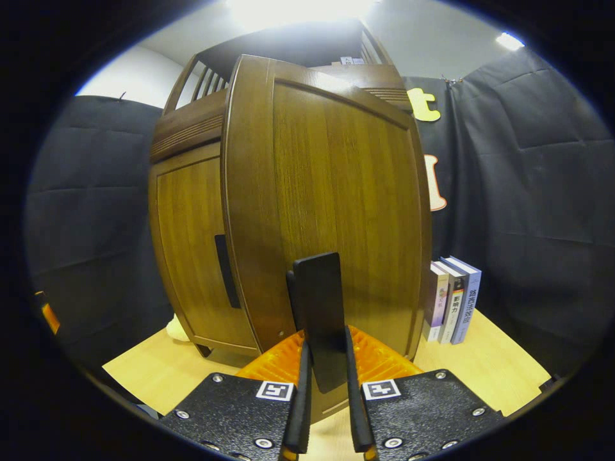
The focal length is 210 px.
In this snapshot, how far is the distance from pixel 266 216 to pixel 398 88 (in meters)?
0.29

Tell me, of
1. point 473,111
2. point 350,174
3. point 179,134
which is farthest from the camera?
point 473,111

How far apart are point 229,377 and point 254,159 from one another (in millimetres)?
130

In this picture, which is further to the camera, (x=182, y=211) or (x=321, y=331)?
(x=182, y=211)

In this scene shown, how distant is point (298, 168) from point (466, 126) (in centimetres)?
97.4

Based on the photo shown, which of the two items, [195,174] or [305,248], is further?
[195,174]

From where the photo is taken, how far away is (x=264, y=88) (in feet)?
0.36

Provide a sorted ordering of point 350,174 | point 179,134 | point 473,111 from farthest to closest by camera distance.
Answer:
point 473,111, point 179,134, point 350,174

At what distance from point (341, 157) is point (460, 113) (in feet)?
3.19

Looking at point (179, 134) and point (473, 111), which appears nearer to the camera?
point (179, 134)

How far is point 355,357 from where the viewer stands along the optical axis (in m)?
0.09

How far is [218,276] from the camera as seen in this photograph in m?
0.30

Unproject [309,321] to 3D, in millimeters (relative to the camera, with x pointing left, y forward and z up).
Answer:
(0, 111, -61)

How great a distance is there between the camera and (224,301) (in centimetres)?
30.8

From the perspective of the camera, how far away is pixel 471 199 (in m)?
0.65

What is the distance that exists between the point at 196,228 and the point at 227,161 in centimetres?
23.3

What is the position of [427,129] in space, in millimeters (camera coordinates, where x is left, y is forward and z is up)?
(-510, 687, 511)

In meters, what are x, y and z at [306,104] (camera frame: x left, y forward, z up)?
(0.004, 0.134, 0.113)

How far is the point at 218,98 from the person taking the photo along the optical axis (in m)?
0.26

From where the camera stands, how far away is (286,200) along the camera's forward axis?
131 mm

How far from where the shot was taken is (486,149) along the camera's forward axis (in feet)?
1.86

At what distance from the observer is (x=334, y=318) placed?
119 millimetres

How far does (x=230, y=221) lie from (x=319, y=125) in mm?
105
